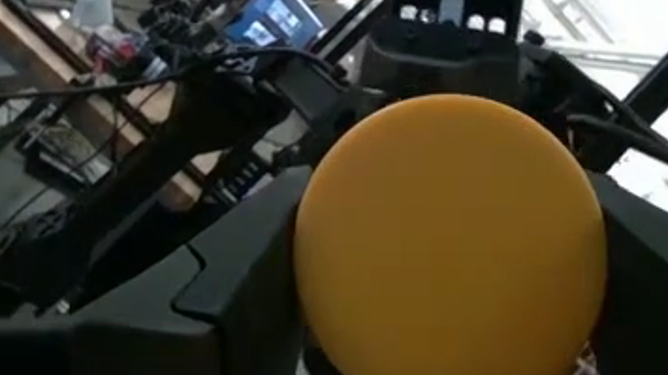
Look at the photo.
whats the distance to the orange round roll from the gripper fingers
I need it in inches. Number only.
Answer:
1.0
